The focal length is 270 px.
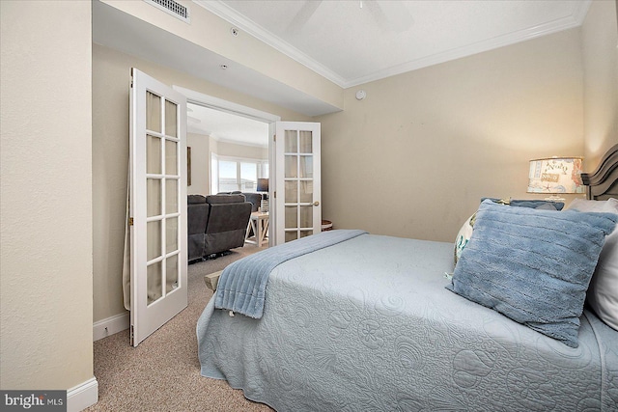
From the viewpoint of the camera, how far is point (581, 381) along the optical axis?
0.74 meters

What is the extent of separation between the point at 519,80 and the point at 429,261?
2.32 metres

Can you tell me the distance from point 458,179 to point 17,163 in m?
3.45

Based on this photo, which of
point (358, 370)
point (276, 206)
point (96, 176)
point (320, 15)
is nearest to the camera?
point (358, 370)

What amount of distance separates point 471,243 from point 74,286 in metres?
1.87

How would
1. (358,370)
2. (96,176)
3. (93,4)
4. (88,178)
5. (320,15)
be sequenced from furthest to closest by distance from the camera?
(320,15) → (96,176) → (93,4) → (88,178) → (358,370)

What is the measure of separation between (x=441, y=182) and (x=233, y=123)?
4.78 m

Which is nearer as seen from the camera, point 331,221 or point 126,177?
point 126,177

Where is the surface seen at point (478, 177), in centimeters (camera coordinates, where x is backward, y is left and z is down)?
(-286, -182, -31)

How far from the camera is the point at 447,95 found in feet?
9.89

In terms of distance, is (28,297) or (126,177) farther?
(126,177)

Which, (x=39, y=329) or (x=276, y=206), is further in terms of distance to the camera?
(x=276, y=206)

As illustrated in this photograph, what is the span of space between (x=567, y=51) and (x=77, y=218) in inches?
154

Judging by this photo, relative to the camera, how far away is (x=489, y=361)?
854 mm

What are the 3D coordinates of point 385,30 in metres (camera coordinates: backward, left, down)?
(-2.53, -0.73, -1.67)

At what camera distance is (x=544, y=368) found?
0.78m

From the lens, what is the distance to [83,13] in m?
1.35

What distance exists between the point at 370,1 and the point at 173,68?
1809mm

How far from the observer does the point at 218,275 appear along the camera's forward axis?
1.68 meters

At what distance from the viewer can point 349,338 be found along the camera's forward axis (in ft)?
3.66

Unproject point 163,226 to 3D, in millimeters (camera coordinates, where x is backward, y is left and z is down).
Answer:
(-2156, 1175, 164)

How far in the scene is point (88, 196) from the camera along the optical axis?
1.38 metres

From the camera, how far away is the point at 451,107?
3.00 m
